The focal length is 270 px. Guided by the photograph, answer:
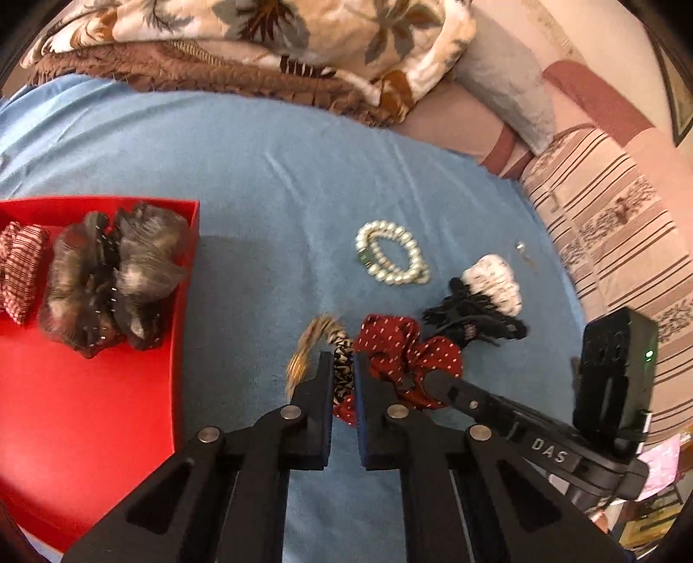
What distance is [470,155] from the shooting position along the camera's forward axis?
1.661 feet

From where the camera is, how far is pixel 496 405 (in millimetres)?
117

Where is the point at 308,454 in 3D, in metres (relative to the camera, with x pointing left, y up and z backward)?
(0.010, -0.046, -0.064)

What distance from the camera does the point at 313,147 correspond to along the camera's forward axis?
284 mm

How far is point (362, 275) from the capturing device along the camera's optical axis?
0.226m

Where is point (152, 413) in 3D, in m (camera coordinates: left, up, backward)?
(0.110, -0.071, -0.111)

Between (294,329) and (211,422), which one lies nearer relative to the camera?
(211,422)

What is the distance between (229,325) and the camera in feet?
0.528

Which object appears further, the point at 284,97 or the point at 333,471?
the point at 284,97

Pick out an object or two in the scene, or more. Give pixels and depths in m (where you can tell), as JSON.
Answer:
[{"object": "folded floral quilt", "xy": [302, 39]}, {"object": "black-and-cream patterned hair tie", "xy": [342, 372]}, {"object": "brown furry scrunchie", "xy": [108, 277]}, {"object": "pearl bracelet", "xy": [392, 256]}, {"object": "white scrunchie", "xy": [494, 277]}, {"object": "blue blanket", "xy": [259, 182], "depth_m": 0.225}]

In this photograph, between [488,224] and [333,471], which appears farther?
[488,224]

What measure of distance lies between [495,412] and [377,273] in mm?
151

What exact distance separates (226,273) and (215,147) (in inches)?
6.00

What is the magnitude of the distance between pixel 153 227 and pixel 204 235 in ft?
0.234

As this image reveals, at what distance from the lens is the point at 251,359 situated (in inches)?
6.20

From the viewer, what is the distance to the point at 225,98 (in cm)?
27.3

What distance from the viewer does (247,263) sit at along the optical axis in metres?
0.186

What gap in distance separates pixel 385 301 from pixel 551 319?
345mm
